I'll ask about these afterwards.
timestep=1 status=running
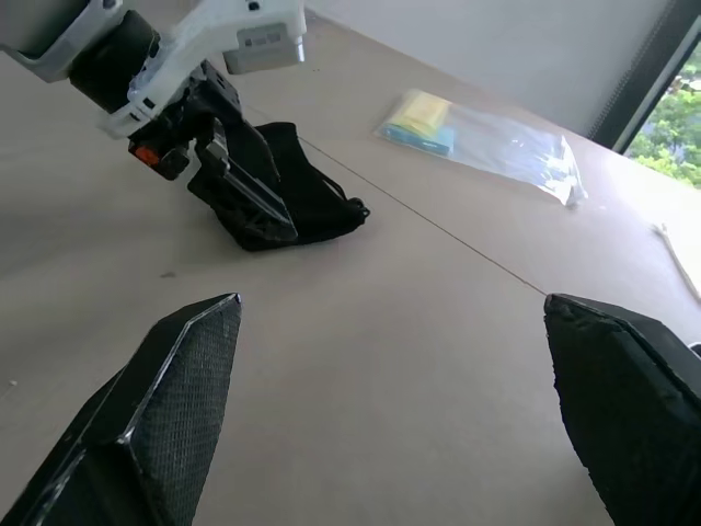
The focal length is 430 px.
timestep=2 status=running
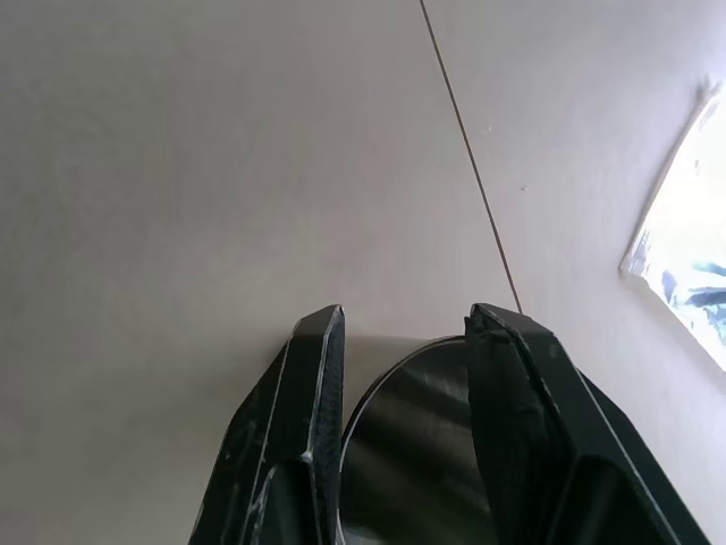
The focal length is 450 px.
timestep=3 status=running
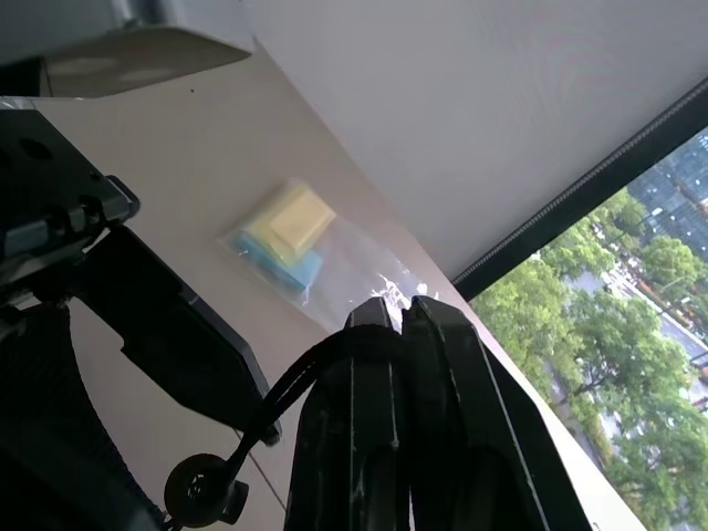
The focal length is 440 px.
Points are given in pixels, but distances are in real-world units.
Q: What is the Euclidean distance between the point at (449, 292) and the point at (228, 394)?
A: ~50.5 cm
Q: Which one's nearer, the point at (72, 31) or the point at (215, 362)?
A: The point at (72, 31) is nearer the lens.
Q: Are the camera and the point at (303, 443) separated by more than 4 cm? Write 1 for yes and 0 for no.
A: 1
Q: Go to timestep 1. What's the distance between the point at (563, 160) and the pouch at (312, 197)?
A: That's roughly 36.3 cm.
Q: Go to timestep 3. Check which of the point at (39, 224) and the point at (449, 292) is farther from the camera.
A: The point at (449, 292) lies farther out.
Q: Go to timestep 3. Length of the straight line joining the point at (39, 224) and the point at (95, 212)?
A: Just about 2.0 cm.
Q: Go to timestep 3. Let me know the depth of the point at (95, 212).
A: Maybe 11.3 cm.
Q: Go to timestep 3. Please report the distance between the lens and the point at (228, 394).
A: The camera is 14.4 cm from the point at (228, 394).
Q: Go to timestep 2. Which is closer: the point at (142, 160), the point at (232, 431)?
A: The point at (232, 431), by the look of it.
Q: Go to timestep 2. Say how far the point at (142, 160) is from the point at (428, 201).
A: My estimate is 12.0 cm.
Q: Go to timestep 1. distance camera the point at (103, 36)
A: Somewhere near 21.5 cm.
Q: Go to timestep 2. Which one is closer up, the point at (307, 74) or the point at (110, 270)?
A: The point at (110, 270) sits closer.
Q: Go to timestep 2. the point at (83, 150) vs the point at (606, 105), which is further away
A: The point at (606, 105) is further.
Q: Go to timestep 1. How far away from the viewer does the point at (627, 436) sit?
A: Approximately 6.9 cm.
